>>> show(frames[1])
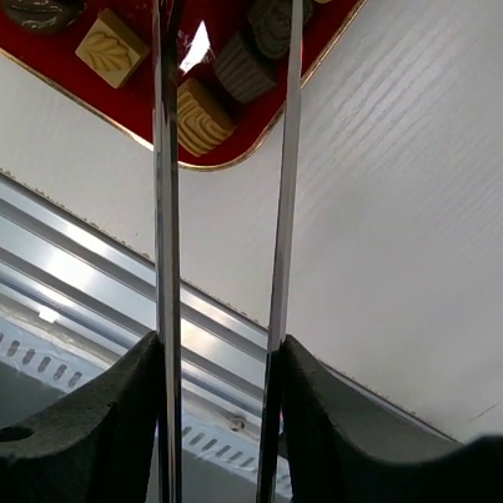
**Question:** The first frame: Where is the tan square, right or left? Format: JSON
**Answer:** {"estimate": "left"}

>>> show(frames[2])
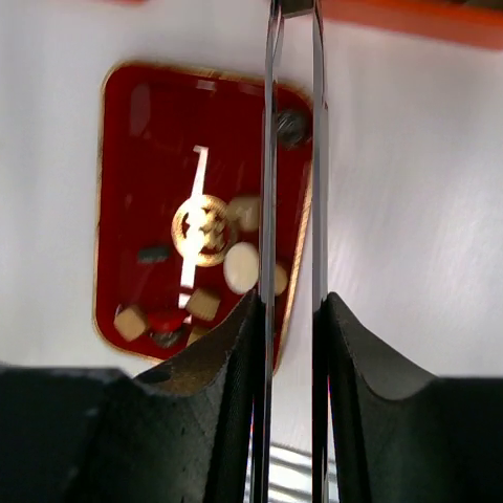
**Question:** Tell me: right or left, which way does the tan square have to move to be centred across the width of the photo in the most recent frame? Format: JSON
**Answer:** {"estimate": "right"}

